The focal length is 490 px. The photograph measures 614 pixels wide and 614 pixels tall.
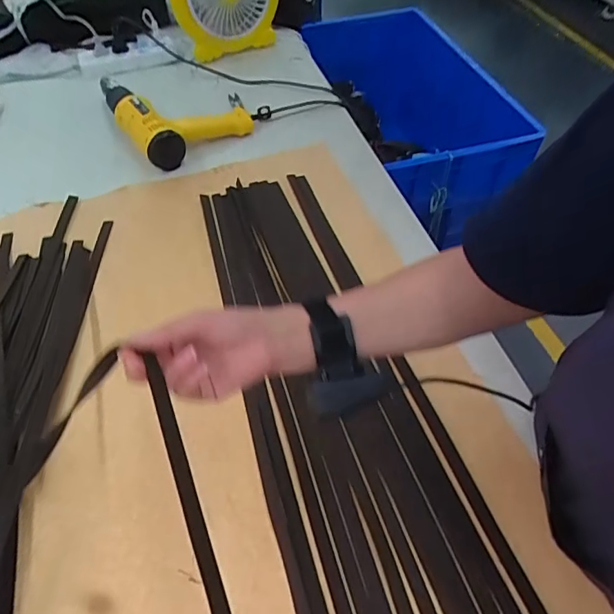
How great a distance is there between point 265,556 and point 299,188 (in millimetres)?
546

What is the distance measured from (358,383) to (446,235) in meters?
1.07

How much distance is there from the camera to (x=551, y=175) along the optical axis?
1.056 feet

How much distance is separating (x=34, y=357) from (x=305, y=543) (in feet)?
1.34

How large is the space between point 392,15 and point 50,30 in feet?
3.72

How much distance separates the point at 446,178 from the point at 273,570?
105.7 centimetres

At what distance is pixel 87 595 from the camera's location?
1.531ft

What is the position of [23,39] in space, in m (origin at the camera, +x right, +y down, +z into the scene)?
(-0.618, -0.582, 1.063)

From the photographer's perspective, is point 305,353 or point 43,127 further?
point 43,127

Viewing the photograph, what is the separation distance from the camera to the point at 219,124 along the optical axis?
836 millimetres

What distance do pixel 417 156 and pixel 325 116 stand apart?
35.5cm

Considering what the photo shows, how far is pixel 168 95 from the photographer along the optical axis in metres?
1.09

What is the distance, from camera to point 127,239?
0.77 m

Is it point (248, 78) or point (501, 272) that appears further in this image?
point (248, 78)

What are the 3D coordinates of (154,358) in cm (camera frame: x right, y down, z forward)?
(-12.2, 4.1, 39.0)

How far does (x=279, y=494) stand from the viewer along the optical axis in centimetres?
50.8

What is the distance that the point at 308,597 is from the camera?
46.0 centimetres

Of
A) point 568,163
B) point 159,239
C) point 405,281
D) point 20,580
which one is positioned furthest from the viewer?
point 159,239

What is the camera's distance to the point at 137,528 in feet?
1.65

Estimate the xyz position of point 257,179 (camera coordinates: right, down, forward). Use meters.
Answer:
(-0.083, -0.215, 0.819)

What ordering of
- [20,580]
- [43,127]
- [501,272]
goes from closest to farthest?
[501,272] → [20,580] → [43,127]

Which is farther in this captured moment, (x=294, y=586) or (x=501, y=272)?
(x=294, y=586)

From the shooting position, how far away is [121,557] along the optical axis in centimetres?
48.9
